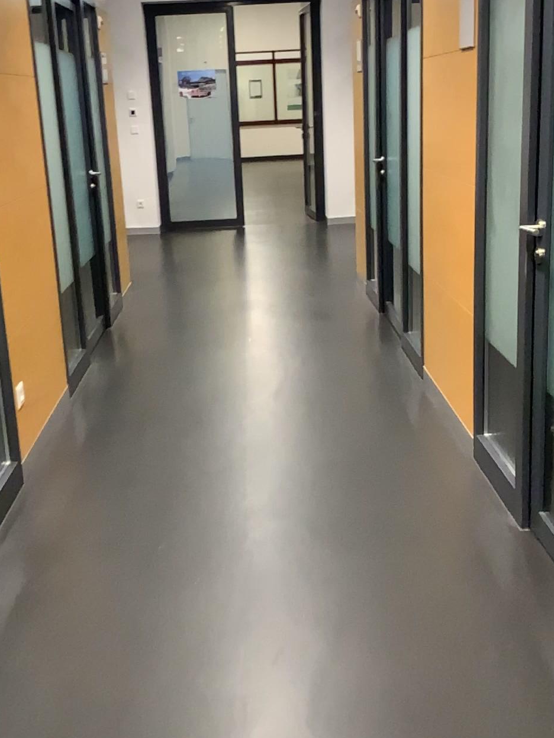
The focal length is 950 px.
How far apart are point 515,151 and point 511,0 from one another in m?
0.51

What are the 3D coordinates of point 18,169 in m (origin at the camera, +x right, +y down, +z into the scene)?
(-1.08, -0.83, 3.92)

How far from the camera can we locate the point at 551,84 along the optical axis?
2.73m

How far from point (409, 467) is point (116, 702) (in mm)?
1694

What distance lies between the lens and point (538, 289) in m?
2.90

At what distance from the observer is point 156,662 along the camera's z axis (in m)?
2.53

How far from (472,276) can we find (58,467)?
1.83 metres

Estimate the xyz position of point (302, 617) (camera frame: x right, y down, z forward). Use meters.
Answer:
(0.07, 0.70, 2.70)

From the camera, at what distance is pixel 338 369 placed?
5.00 m

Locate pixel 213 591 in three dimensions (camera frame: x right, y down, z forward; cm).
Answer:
(-19, 66, 287)

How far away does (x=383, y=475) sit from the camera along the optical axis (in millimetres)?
3658

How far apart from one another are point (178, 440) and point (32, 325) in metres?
0.80

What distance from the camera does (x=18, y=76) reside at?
13.0 feet

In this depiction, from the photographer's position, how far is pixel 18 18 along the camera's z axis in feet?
13.1

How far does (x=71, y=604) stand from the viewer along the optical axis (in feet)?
9.30

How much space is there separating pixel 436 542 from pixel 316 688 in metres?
0.86

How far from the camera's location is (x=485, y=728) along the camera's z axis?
7.27 ft
